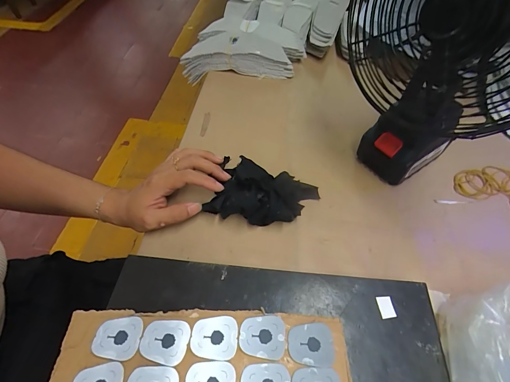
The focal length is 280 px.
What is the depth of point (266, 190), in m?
0.309
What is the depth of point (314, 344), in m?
0.239
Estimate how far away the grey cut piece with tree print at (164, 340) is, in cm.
23.9
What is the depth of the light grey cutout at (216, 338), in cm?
24.1
